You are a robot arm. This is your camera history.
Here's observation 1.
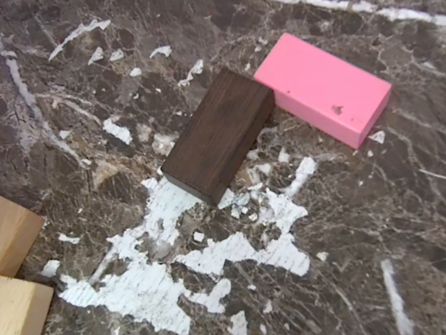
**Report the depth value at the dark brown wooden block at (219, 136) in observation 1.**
Around 20 centimeters

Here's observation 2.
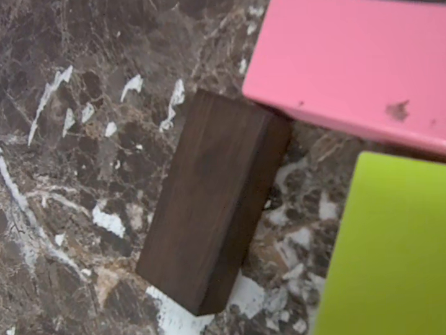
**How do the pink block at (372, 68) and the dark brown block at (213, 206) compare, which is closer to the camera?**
The pink block

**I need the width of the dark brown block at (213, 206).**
Around 3 centimeters

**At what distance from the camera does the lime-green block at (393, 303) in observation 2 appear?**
Around 9 centimeters

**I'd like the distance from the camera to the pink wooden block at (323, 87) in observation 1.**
Around 20 centimeters

